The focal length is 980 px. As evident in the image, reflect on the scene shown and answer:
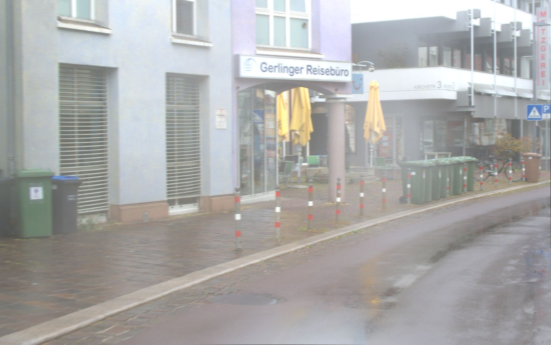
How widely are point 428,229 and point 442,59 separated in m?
30.3

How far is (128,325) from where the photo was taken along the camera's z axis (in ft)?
27.6

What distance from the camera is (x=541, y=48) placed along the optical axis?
50.7 metres

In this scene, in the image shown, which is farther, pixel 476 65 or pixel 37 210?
pixel 476 65

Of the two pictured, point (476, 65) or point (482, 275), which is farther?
point (476, 65)

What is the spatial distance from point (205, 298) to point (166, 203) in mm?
8911

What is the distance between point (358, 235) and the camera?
56.2ft

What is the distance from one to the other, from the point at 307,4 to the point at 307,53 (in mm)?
1423

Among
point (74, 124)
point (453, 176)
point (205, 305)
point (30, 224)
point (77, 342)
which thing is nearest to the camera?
point (77, 342)

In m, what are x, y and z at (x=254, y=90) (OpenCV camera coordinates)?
(-0.45, -1.86, 23.63)

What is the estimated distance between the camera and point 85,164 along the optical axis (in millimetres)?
17284

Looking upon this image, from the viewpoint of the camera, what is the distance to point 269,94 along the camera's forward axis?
24.5 metres

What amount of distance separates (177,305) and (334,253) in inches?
199

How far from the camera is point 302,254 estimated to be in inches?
554

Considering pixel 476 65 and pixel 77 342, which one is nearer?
pixel 77 342

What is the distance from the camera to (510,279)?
38.7ft

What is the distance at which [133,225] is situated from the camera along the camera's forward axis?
17.3m

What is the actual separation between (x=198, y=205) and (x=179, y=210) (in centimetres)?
77

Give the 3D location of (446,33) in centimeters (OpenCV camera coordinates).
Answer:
(824, -640, 4691)

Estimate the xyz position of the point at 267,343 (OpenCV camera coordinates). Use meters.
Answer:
(-0.05, 1.37, 7.76)

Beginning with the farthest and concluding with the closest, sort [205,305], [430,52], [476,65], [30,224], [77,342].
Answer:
[476,65] > [430,52] > [30,224] > [205,305] > [77,342]

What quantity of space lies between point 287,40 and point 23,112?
8553mm

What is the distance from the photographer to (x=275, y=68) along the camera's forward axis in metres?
21.9
